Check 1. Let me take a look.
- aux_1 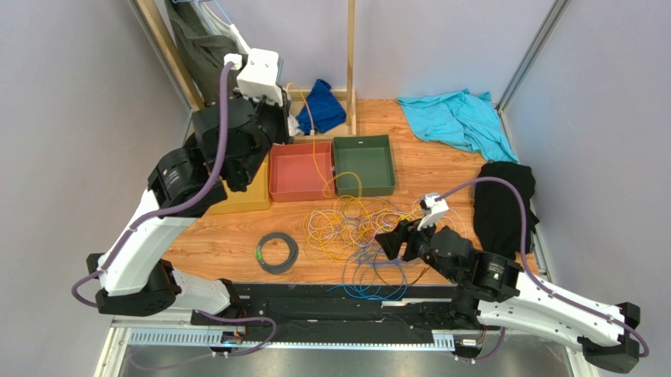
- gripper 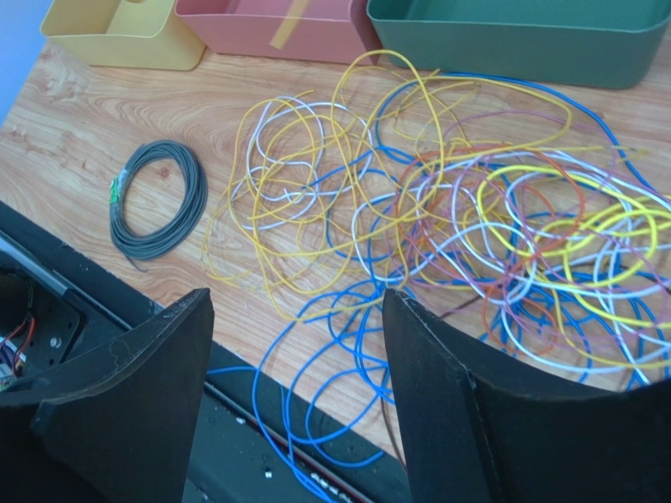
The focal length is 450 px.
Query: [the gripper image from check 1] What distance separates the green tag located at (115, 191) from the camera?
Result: Roughly 45.1 cm.
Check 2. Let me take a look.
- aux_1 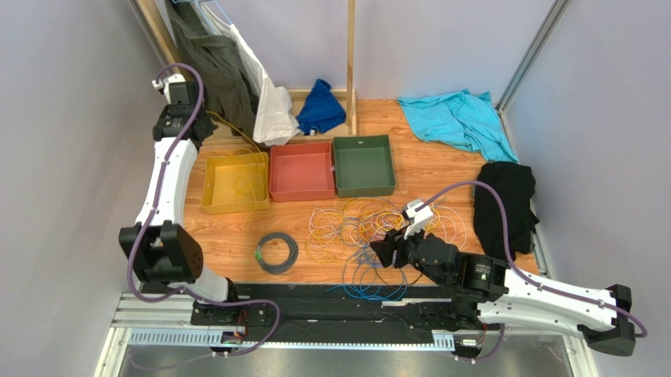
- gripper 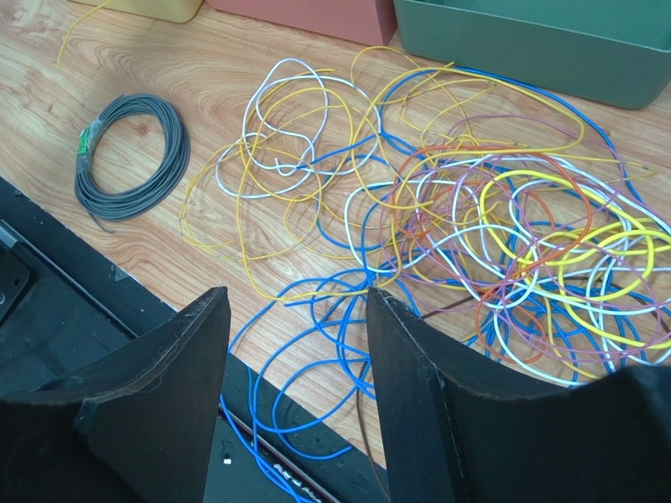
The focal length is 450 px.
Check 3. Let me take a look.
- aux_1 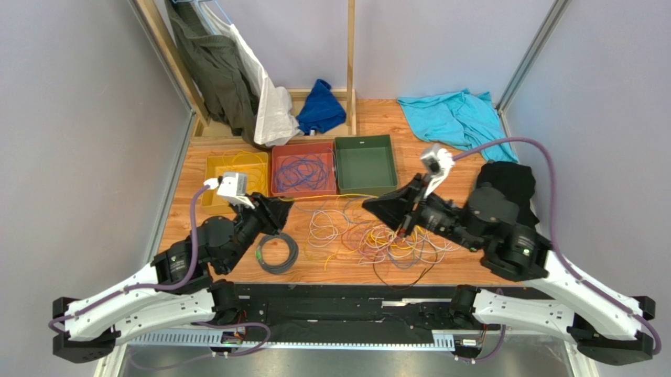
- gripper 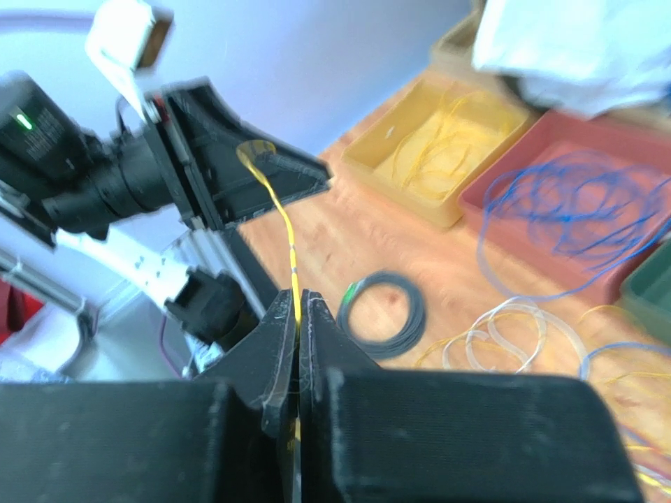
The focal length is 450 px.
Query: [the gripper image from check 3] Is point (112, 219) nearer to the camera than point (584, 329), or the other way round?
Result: Point (112, 219) is the nearer one.
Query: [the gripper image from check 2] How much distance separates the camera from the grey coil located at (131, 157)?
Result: Looks like 40.1 cm.
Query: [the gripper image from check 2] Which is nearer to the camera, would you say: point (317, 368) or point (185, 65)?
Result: Point (317, 368) is closest.
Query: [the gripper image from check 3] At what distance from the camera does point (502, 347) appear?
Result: I'd say 51.0 cm.
